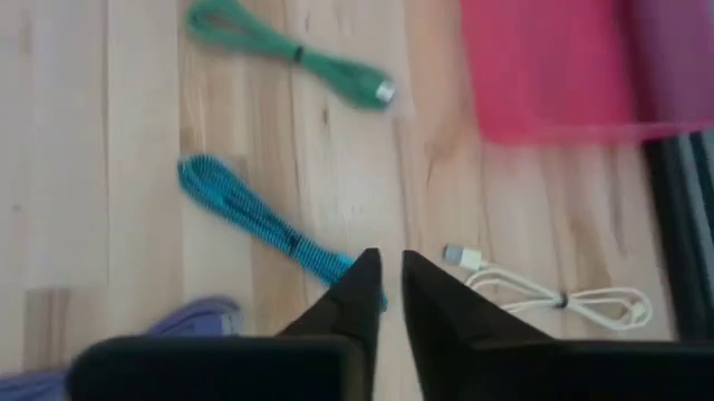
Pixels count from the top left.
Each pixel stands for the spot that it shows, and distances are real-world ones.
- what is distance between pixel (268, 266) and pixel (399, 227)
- 9.7 cm.
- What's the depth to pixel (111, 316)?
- 21.8 cm.
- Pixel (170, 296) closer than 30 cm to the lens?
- Yes.
